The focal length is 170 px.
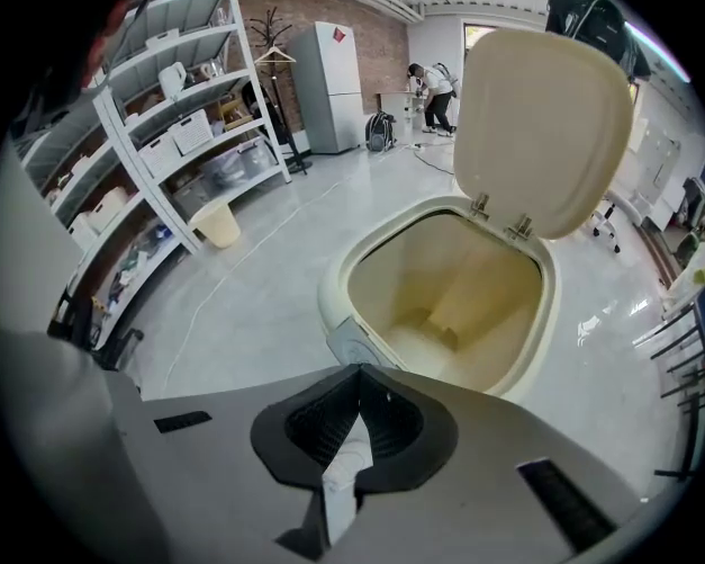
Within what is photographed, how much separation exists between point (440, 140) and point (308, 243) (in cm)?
272.5

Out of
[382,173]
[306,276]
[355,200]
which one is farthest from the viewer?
[382,173]

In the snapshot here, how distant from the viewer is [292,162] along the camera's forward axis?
1828 mm

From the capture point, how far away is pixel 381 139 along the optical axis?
1513 mm

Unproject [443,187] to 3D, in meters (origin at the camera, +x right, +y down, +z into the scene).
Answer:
(0.635, -0.669, 1.024)

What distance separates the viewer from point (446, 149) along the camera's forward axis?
163.9 cm

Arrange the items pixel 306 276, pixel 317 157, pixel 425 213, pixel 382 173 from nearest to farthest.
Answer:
pixel 425 213 → pixel 306 276 → pixel 382 173 → pixel 317 157

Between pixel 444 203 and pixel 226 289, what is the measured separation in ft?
3.060

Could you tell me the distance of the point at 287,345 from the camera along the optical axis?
1.779 feet

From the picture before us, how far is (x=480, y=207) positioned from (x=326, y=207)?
96.6 cm

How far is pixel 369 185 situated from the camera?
1.144 metres

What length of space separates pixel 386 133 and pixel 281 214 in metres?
1.473

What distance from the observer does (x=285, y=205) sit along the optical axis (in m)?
1.147

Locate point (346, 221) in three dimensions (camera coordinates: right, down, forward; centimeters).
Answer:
(-3.2, -33.3, 90.5)

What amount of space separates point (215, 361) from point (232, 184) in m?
1.346

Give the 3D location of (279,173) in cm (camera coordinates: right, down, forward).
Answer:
(-82.7, -121.6, 166.4)

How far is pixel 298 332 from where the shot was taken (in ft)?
1.852

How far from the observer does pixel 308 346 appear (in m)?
0.531

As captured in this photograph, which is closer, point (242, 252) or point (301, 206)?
point (242, 252)

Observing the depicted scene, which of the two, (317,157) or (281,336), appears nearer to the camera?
(281,336)

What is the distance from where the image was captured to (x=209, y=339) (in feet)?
1.926

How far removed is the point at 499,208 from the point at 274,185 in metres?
1.821

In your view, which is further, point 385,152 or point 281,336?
point 385,152
